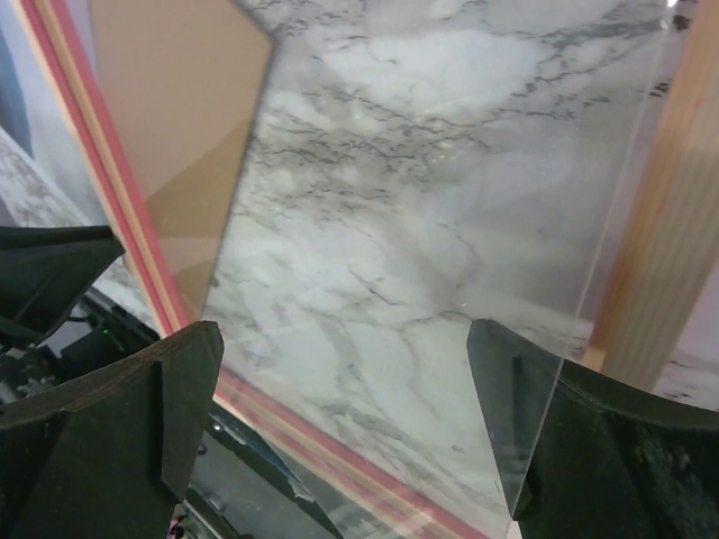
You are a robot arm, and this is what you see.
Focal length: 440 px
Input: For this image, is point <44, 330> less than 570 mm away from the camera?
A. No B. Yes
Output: B
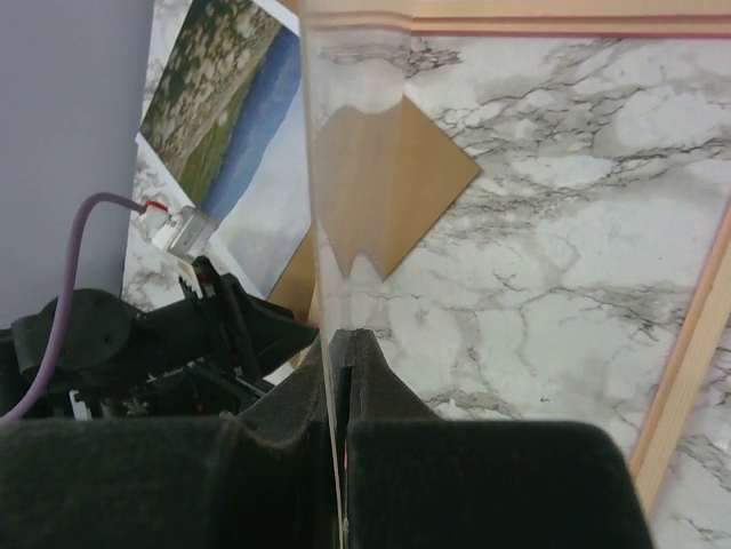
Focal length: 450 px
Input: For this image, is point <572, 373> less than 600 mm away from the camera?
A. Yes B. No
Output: A
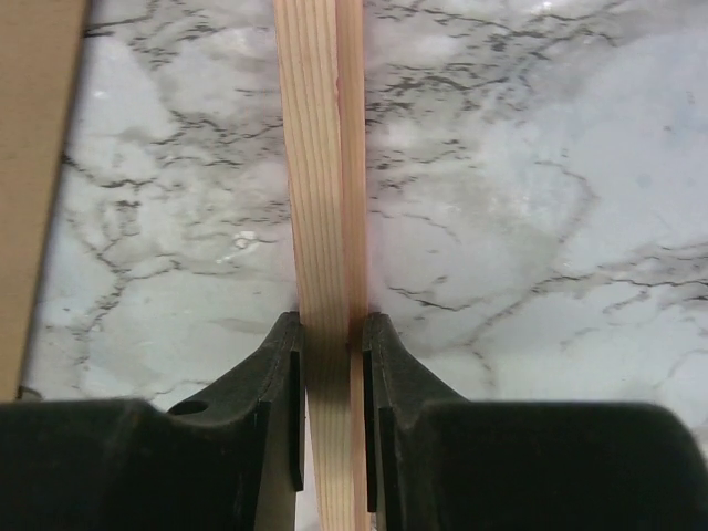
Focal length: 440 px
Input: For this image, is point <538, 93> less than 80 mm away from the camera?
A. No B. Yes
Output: A
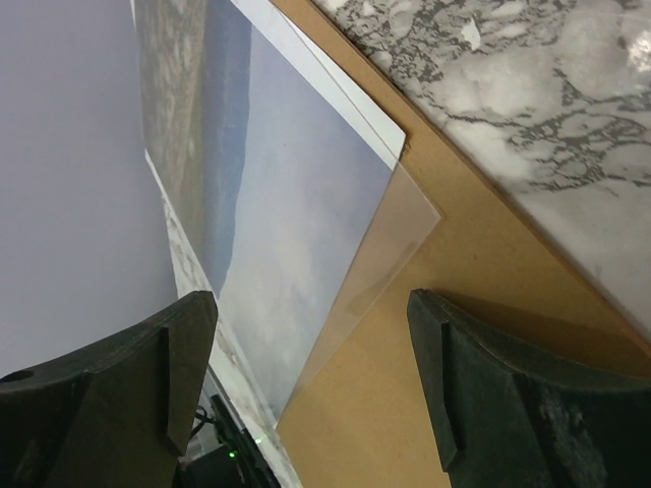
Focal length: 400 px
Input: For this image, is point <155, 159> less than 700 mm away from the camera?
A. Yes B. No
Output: A
